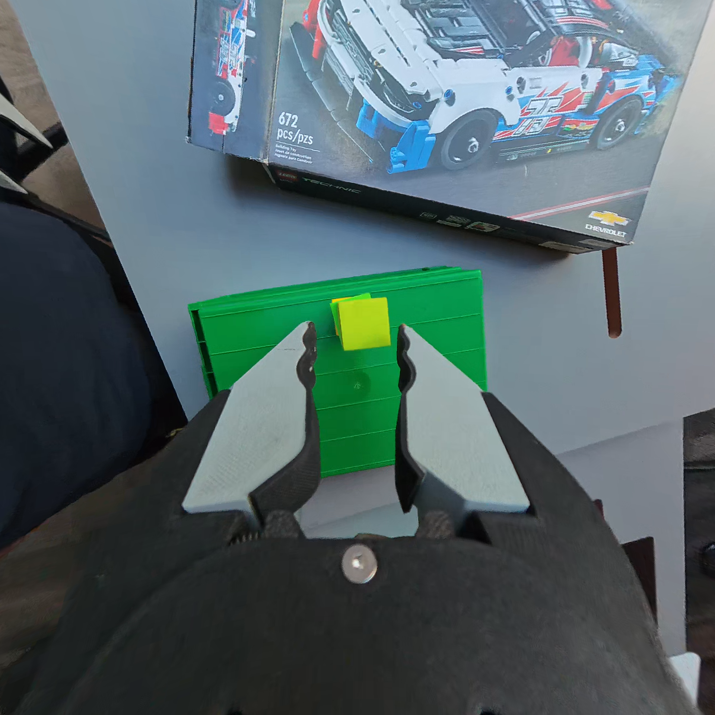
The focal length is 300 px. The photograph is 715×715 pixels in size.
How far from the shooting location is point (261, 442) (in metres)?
0.076

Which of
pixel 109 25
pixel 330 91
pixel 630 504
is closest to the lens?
pixel 330 91

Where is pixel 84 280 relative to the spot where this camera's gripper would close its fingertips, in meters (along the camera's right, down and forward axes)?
(-0.304, -0.072, 0.183)

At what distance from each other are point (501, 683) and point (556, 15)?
0.454 m

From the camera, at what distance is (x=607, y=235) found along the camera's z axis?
12.38 inches

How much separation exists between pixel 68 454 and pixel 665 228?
0.731 metres

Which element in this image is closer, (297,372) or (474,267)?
(297,372)

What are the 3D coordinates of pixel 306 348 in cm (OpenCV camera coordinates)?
(-1.9, -0.3, 11.4)

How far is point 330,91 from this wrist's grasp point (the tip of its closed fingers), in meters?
0.254

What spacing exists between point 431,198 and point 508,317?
0.197 metres

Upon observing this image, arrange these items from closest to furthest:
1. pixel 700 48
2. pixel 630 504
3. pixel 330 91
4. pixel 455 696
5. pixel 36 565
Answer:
pixel 455 696, pixel 330 91, pixel 700 48, pixel 630 504, pixel 36 565

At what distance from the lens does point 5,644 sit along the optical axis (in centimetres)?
132.0

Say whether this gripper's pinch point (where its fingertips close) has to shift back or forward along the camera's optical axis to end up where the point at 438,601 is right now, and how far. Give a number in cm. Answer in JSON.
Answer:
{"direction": "back", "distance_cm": 10.7}

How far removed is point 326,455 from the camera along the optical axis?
0.305 metres

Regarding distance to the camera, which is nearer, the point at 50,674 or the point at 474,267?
the point at 50,674

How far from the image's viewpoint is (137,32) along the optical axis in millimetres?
304

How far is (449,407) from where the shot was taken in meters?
0.087

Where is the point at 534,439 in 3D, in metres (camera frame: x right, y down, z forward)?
(0.046, 0.021, 0.078)

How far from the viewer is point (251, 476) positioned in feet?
0.223

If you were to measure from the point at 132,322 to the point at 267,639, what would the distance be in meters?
0.458

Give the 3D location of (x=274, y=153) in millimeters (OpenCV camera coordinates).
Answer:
(-76, -187, 275)

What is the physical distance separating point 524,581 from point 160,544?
0.064 metres

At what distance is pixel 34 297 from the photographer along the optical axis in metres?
0.272

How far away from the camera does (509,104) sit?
0.936 feet

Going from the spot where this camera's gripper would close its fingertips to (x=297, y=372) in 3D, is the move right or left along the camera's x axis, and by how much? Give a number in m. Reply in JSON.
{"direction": "left", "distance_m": 0.020}

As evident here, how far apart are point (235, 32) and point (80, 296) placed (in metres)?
0.294

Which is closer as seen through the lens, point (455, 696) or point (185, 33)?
point (455, 696)
